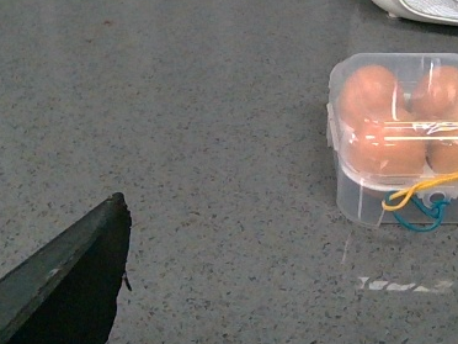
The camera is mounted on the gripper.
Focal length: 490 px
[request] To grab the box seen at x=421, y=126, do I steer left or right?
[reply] Right
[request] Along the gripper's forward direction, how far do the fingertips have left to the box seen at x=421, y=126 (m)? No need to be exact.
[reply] Approximately 0.14 meters
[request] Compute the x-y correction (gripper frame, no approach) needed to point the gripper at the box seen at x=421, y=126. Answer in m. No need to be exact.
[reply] Right 0.06 meters, down 0.07 meters
